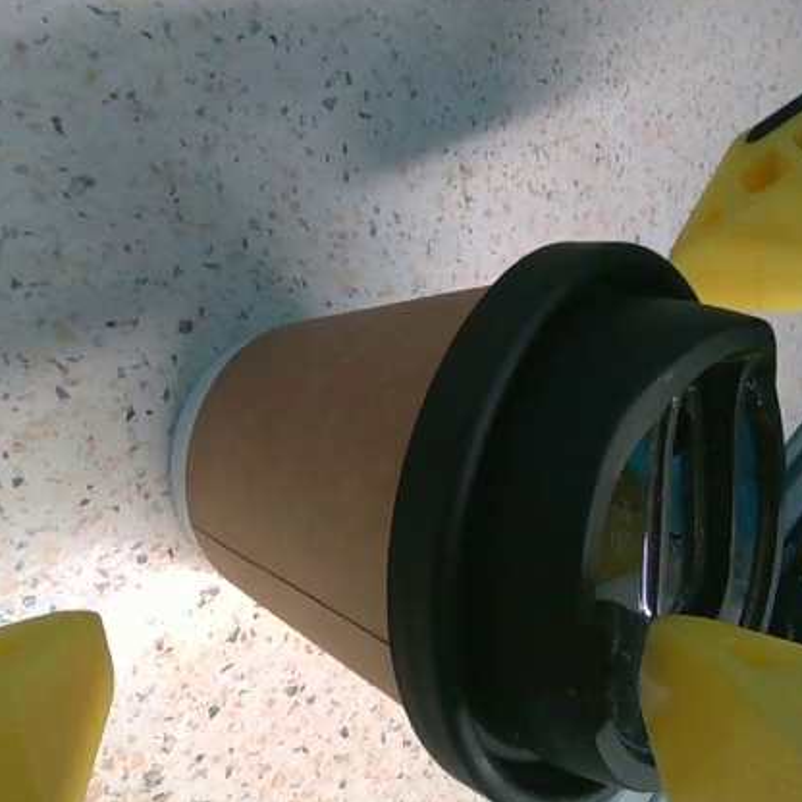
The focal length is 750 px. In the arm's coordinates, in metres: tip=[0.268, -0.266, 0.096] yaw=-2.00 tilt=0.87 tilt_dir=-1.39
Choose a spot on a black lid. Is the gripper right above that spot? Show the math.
Black lid: pixel (588, 359)
Spot straight below the gripper: (374, 652)
Gap right in the image ~ 0.023 m
Gap up in the image ~ 0.036 m
Image right, in the arm's axes = (cos(yaw), sin(yaw)) = (cos(-2.00), sin(-2.00)) = (-0.416, -0.909)
Image up, in the arm's axes = (-sin(yaw), cos(yaw)) = (0.909, -0.416)
Move = gap right * image right + gap up * image up = 0.023 * (-0.416, -0.909) + 0.036 * (0.909, -0.416) = (0.023, -0.036) m
New position = tip + move = (0.268, -0.266) + (0.023, -0.036) = (0.291, -0.302) m
Distance to move = sqrt(0.023**2 + (-0.036)**2) = 0.043 m
Lined up (within 0.02 m)? 0.043 >= 0.02, so no
